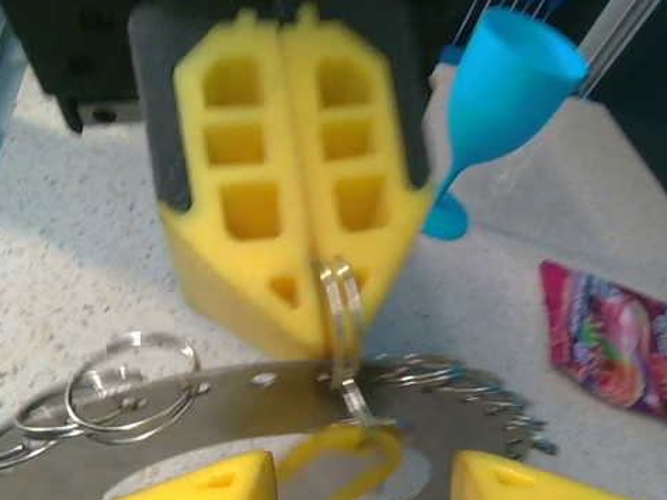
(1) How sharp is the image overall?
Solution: Somewhat soft and blurry
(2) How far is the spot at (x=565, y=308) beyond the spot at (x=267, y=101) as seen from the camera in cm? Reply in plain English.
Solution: Around 33.5 centimeters, I think.
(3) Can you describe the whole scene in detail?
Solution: A yellow and black gripper is closed on thin metal loops above a pale speckled countertop. A curved grey metal strip carries rows of metal rings, and a yellow loop hangs near the bottom. A bright blue goblet and a shiny pink and purple packet lie to the right, with two more yellow tips at the bottom edge.
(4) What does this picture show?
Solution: It shows a yellow gripper holding metal loops over a speckled counter, with metal rings, a blue goblet and a colourful packet around it.
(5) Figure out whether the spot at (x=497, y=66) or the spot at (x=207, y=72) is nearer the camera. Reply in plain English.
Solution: The nearer one is the spot at (x=207, y=72).
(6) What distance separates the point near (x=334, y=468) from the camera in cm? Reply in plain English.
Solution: About 11.5 centimeters.
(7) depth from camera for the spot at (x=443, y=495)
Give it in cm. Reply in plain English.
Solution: Its depth is about 13.8 centimeters.
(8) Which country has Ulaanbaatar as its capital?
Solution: Mongolia
